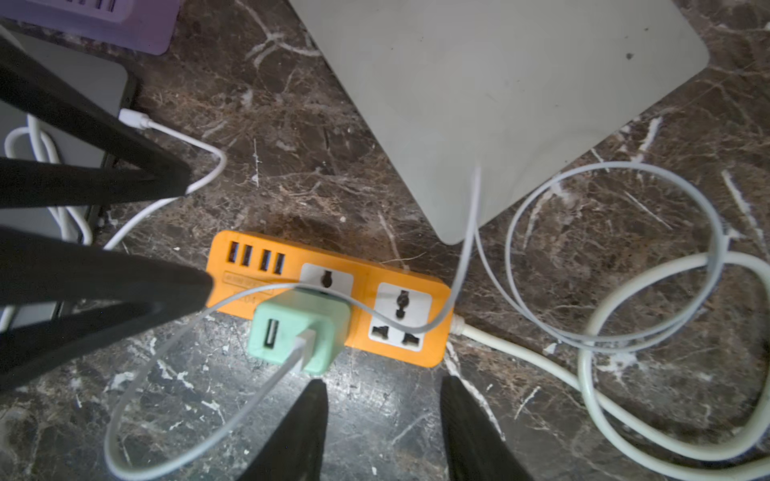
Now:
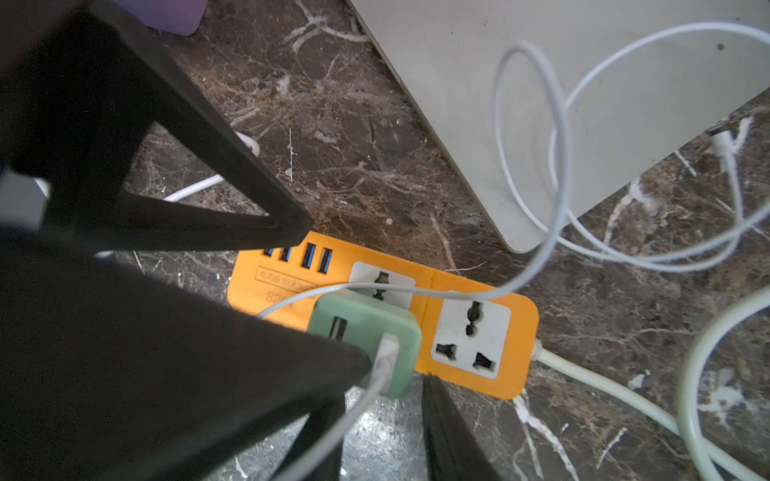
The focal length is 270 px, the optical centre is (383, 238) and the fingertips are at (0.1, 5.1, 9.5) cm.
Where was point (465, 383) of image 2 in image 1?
[396, 356]
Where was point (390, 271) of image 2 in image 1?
[333, 270]
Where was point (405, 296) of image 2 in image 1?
[346, 289]
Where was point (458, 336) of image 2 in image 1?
[389, 319]
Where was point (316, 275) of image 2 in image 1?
[272, 276]
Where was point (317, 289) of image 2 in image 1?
[273, 285]
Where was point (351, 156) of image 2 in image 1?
[309, 162]
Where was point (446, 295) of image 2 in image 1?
[378, 287]
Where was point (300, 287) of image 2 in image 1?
[260, 285]
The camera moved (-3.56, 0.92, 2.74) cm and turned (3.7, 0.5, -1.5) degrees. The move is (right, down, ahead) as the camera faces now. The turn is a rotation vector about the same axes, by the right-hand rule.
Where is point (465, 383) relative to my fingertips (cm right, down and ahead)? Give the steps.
Match in image 1: (396, 356)
Lens distortion: small
Corrected for the turn = (396, 356) rotated by (-3.7, -0.5, 1.5) degrees = (391, 378)
Shift in x = 391 − 465 = -74 px
Pixels from centre = 391 − 383 = 8 px
Depth = (focal length × move right − pixels from centre × move ahead) / shift = (270 × (-3.56) − 8 × 2.74) / (-74) = (-961.2 − 21.92) / (-74) = -983.12 / (-74) = 13.3 cm
Right of the camera ≈ 4.0 cm
Down from the camera ≈ 6.7 cm
Offset = (right, down, depth) − fingertips = (4.0, 6.7, 13.3) − (0.1, 5.1, 9.5) = (3.9, 1.6, 3.8) cm
Between the fingers? no
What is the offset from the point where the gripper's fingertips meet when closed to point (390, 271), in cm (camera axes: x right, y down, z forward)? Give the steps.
Match in image 1: (333, 270)
Lens distortion: small
Corrected for the turn = (333, 270) rotated by (-3.7, -0.5, 1.5) degrees = (329, 287)
Shift in x = 329 − 390 = -61 px
Pixels from centre = 329 − 383 = -54 px
Depth = (focal length × move right − pixels from centre × move ahead) / shift = (270 × (-3.56) − (-54) × 2.74) / (-61) = (-961.2 − (-147.96)) / (-61) = -813.24 / (-61) = 13.3 cm
Right of the camera = (x − centre x) × depth / focal length = (390 − 383) × 13.3 / 270 = 0.3 cm
Down from the camera = (y − centre y) × depth / focal length = (271 − 238) × 13.3 / 270 = 1.6 cm
Offset = (right, down, depth) − fingertips = (0.3, 1.6, 13.3) − (0.1, 5.1, 9.5) = (0.2, -3.5, 3.8) cm
Between the fingers? no
